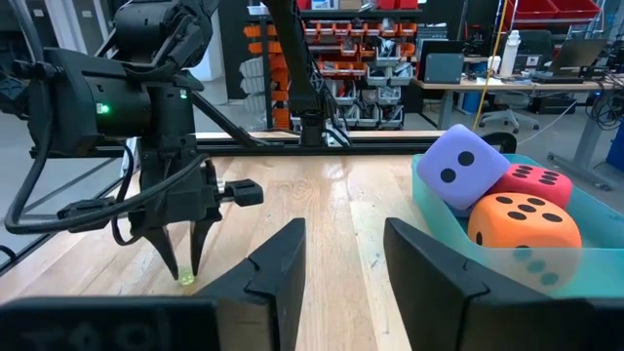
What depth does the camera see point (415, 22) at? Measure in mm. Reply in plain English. The picture puts point (415, 22) at a depth of 2151 millimetres.
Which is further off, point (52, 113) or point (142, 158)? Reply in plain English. In terms of distance to the camera, between point (52, 113) and point (142, 158) the larger belongs to point (142, 158).
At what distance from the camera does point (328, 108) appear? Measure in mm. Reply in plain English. In this image, the depth of point (328, 108) is roughly 679 millimetres.
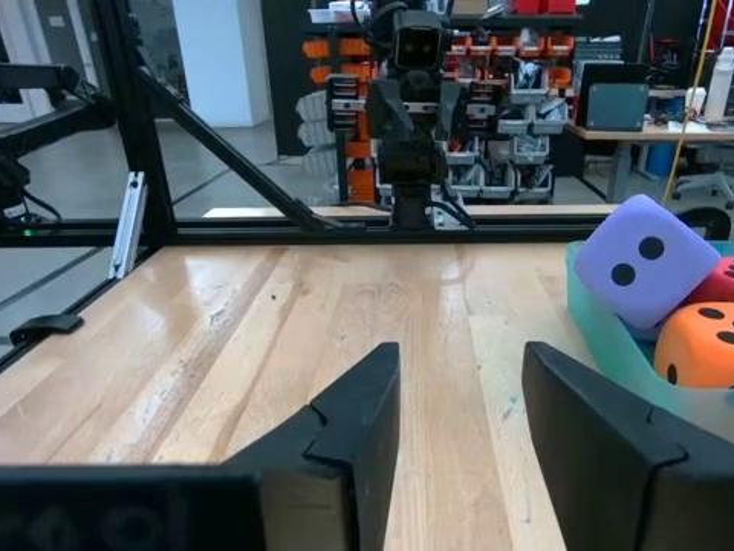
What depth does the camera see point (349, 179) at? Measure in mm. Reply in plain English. The picture puts point (349, 179) at a depth of 2733 millimetres.
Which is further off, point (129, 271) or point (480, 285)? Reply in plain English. In terms of distance to the camera, between point (129, 271) and point (480, 285) the larger belongs to point (129, 271).
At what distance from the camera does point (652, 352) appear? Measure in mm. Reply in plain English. In this image, the depth of point (652, 352) is roughly 388 millimetres.
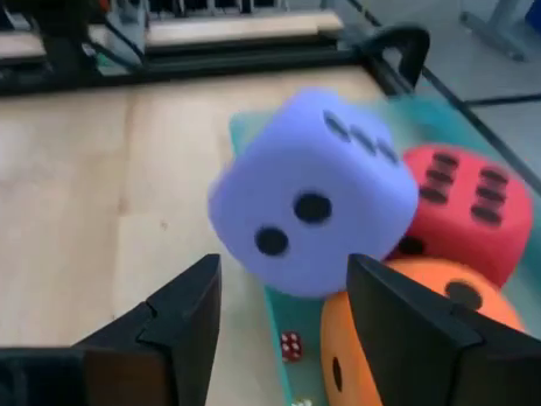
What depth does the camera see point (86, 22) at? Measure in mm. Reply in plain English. The picture puts point (86, 22) at a depth of 407 millimetres.
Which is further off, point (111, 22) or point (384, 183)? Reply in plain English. In terms of distance to the camera, between point (111, 22) and point (384, 183) the larger belongs to point (111, 22).
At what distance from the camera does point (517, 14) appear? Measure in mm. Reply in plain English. In this image, the depth of point (517, 14) is roughly 2735 millimetres.
